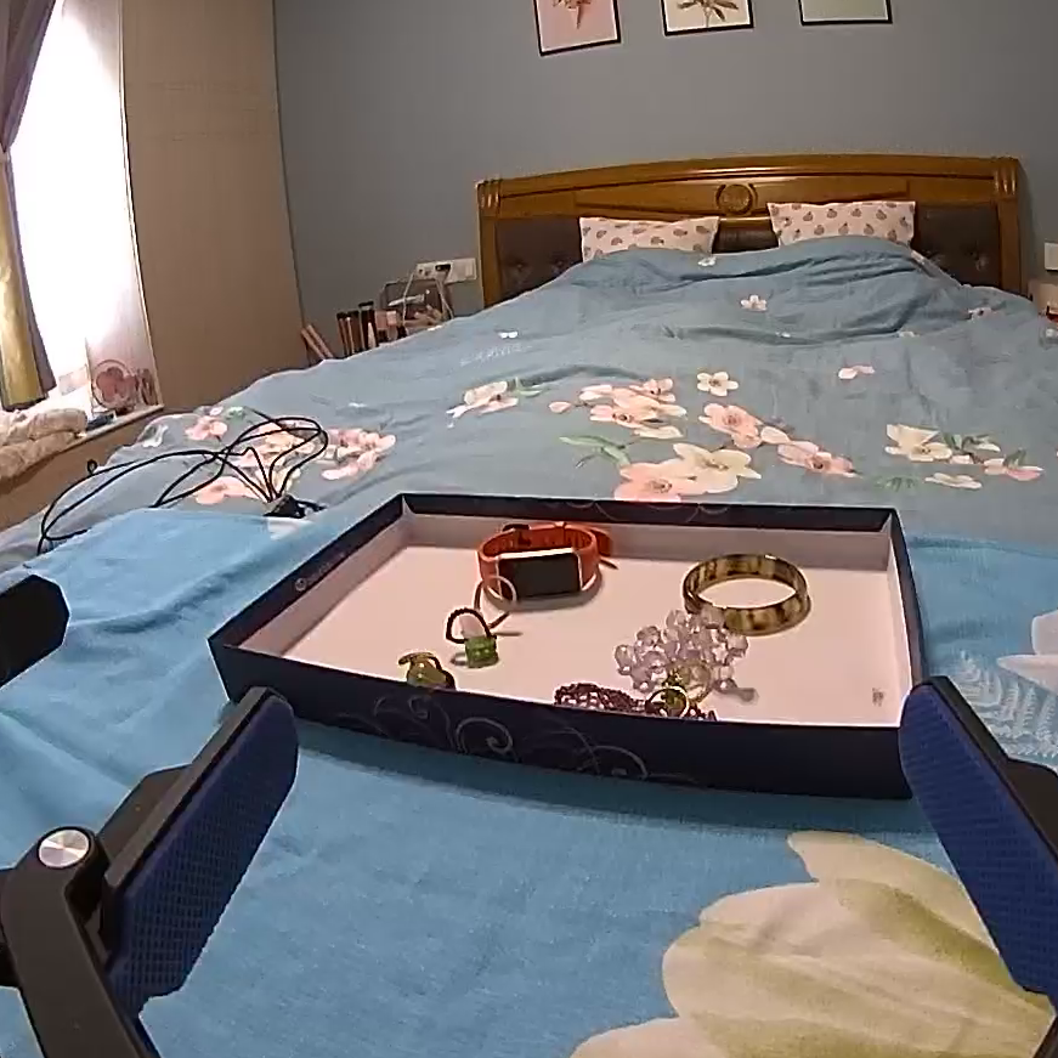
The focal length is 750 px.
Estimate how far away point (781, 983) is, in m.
0.166
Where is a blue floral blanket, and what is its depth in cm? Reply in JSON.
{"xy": [471, 991], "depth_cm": 17.2}
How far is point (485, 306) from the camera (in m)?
2.574
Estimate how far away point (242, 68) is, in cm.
243.0
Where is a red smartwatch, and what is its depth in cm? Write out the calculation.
Pixel: (526, 564)
Endpoints: (479, 563), (599, 563)
Size in the image = 599 - 479 = 120 px
Actual size ≈ 6.3 cm
Distance from the camera = focal length × actual size / size in the image = 750 × 6.3 / 120 = 39.4 cm
